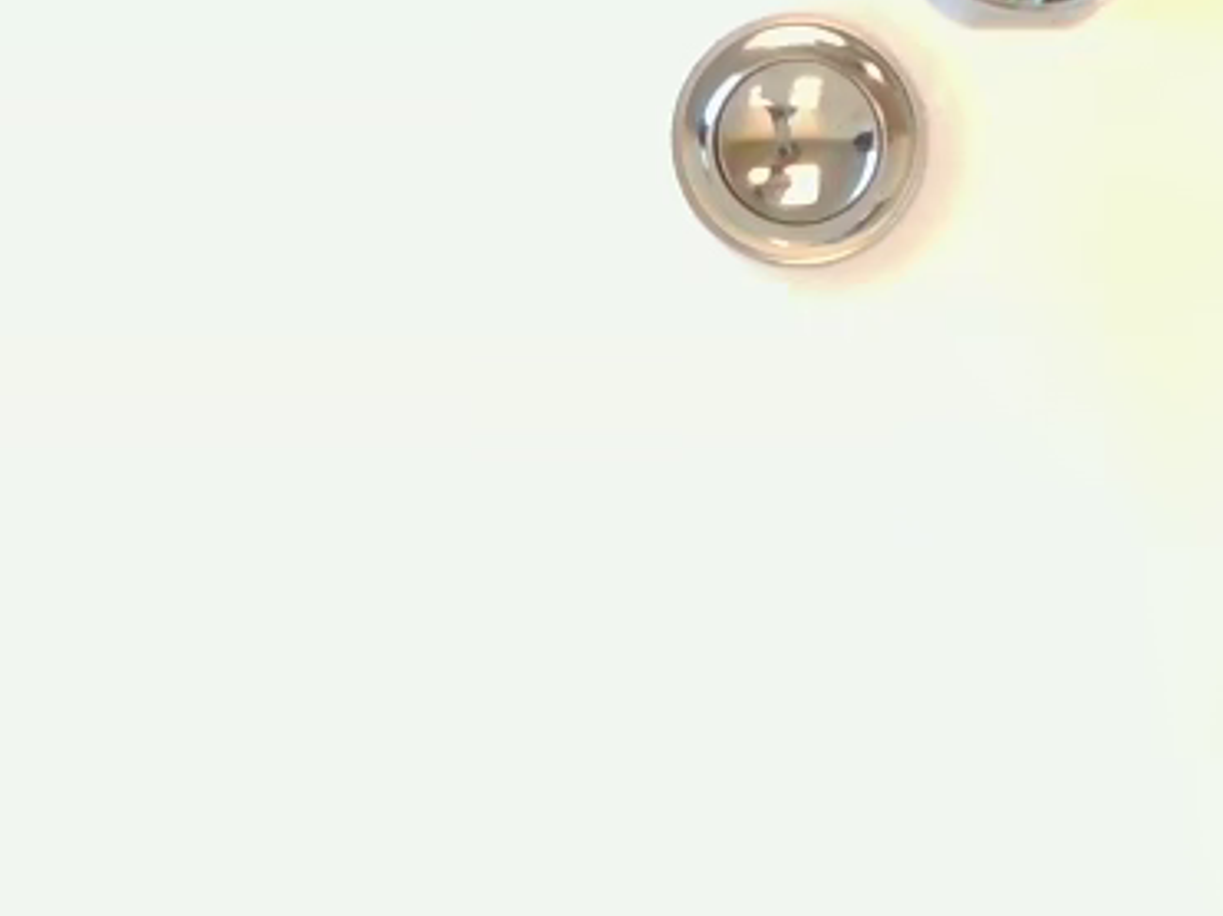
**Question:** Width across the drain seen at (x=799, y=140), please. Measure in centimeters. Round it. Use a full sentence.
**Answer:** A gripper closing on the drain seen at (x=799, y=140) needs an opening of about 6 cm.

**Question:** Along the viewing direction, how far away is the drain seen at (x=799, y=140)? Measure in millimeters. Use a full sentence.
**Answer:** Measured from the camera, the drain seen at (x=799, y=140) is 462 mm away.

